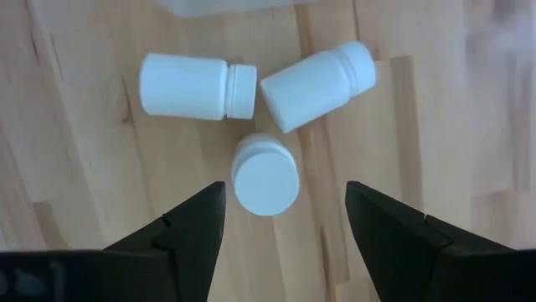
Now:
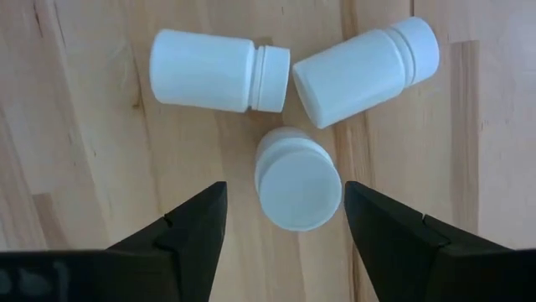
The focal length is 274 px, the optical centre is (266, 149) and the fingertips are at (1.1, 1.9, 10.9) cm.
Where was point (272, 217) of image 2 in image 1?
[247, 206]
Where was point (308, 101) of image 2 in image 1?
[274, 110]
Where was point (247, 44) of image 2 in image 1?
[221, 64]
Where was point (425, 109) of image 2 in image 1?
[373, 113]
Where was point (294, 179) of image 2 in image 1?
[262, 174]
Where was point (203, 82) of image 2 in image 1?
[186, 97]
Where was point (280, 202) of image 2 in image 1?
[253, 192]
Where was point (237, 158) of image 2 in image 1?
[216, 160]
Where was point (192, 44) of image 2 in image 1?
[175, 66]
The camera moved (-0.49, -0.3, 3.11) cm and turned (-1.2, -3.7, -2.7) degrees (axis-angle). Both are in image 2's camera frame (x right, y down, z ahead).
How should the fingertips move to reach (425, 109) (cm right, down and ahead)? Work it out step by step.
Same point in image 1: (373, 113)
Lens distortion: small
Corrected for the turn = (373, 113) rotated by (1.2, 3.7, 2.7) degrees = (396, 112)
Disparity in x = 396 - 425 = -29 px
Pixels from centre = 396 - 266 = 130 px
Depth = (focal length * move right - pixels from centre * move ahead) / disparity = (274 * (-0.49) - 130 * 3.11) / (-29) = (-134.26 - 404.3) / (-29) = -538.56 / (-29) = 18.6 cm
Right of the camera = (x - centre x) * depth / focal length = (425 - 266) * 18.6 / 274 = 10.8 cm
Down from the camera = (y - centre y) * depth / focal length = (109 - 149) * 18.6 / 274 = -2.7 cm
Offset = (right, down, depth) - fingertips = (10.8, -2.7, 18.6) - (1.1, 1.9, 10.9) = (9.7, -4.6, 7.7) cm
Would the fingertips close on that exact spot? no
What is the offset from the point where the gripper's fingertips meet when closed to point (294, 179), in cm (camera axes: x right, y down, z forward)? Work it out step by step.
Same point in image 1: (262, 174)
Lens distortion: small
Corrected for the turn = (262, 174) rotated by (1.2, 3.7, 2.7) degrees = (279, 168)
Disparity in x = 279 - 294 = -15 px
Pixels from centre = 279 - 266 = 13 px
Depth = (focal length * move right - pixels from centre * move ahead) / disparity = (274 * (-0.49) - 13 * 3.11) / (-15) = (-134.26 - 40.43) / (-15) = -174.69 / (-15) = 11.6 cm
Right of the camera = (x - centre x) * depth / focal length = (294 - 266) * 11.6 / 274 = 1.2 cm
Down from the camera = (y - centre y) * depth / focal length = (179 - 149) * 11.6 / 274 = 1.3 cm
Offset = (right, down, depth) - fingertips = (1.2, 1.3, 11.6) - (1.1, 1.9, 10.9) = (0.1, -0.6, 0.7) cm
Would the fingertips close on that exact spot? maybe
